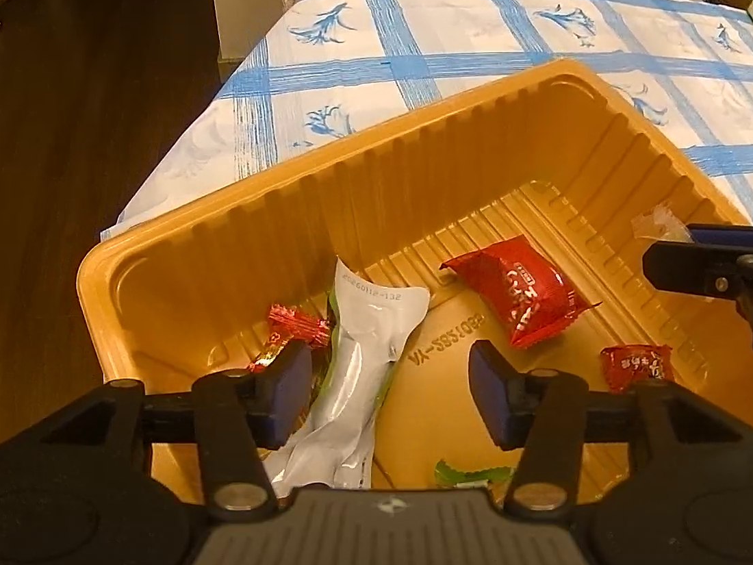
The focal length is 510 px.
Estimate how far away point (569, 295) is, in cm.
21.8
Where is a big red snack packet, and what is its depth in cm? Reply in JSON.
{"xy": [527, 291], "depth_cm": 21.5}
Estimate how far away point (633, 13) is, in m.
0.453
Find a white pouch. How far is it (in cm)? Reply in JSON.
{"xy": [329, 449], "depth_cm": 17.9}
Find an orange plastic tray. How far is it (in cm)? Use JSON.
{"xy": [542, 152], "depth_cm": 28.3}
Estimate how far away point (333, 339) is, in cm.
20.7
